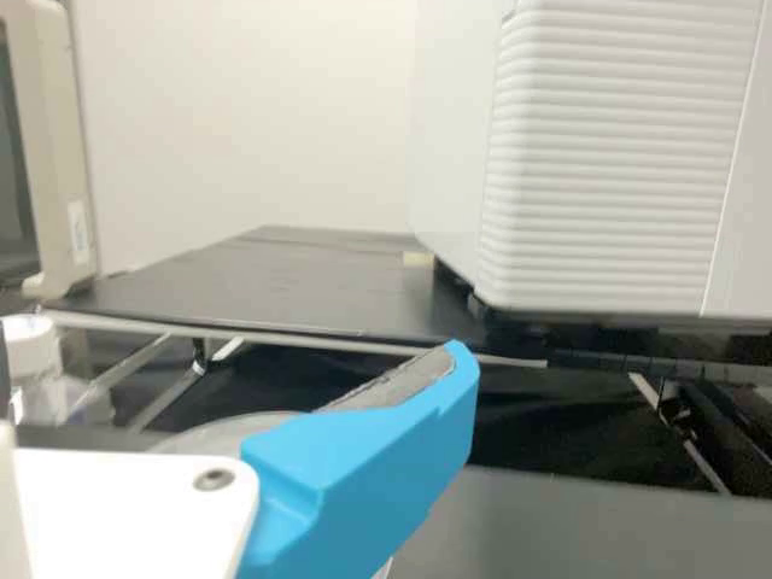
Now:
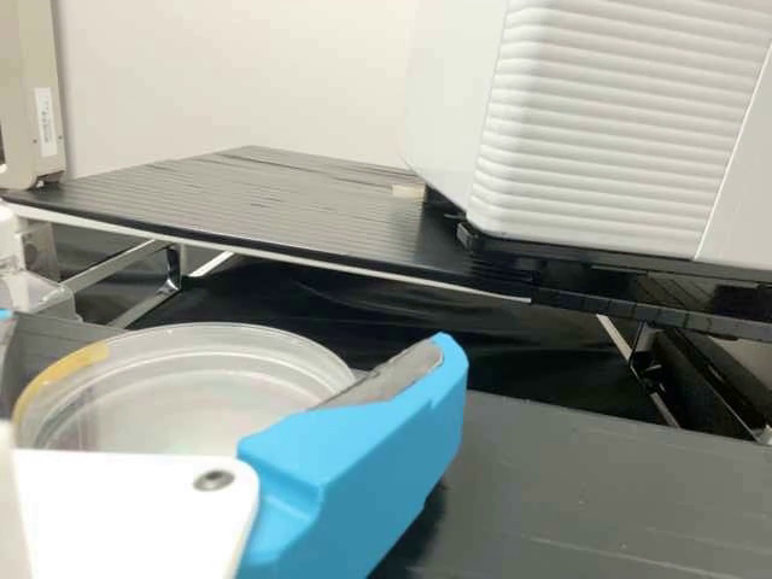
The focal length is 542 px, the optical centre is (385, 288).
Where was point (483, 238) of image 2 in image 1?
[492, 311]
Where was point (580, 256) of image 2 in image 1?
[590, 319]
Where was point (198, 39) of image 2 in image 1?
[211, 132]
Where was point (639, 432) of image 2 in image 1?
[660, 500]
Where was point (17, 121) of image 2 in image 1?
[51, 234]
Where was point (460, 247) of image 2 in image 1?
[472, 318]
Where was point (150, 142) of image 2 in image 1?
[171, 231]
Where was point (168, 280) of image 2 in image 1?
[194, 363]
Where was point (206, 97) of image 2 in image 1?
[222, 184]
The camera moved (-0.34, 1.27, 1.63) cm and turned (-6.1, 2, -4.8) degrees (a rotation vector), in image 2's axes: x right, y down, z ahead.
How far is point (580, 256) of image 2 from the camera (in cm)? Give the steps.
In image 1: (590, 319)
Lens distortion: small
Without the rotation = (590, 319) rotated by (6.1, -2, 4.8) degrees = (567, 277)
Disparity in y = 277 - 256 = 21 px
Pixels from centre = 277 - 288 = -11 px
Depth = (focal length × move down - pixels from centre × move ahead) / disparity = (542 × 1.27 - (-11) × 1.63) / 21 = (688.34 - (-17.93)) / 21 = 706.27 / 21 = 33.6 cm
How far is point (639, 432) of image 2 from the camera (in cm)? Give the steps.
In image 1: (660, 500)
Lens distortion: small
Without the rotation = (660, 500) rotated by (6.1, -2, 4.8) degrees = (612, 453)
Disparity in x = 612 - 639 = -27 px
Pixels from centre = 612 - 385 = 227 px
Depth = (focal length × move right - pixels from centre × move ahead) / disparity = (542 × (-0.34) - 227 × 1.63) / (-27) = (-184.28 - 370.01) / (-27) = -554.29 / (-27) = 20.5 cm
